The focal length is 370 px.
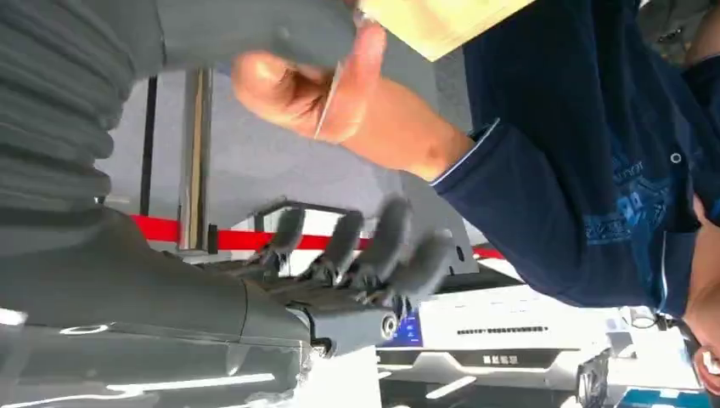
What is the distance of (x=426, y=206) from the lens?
1.254m

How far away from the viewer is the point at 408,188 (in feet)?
4.137
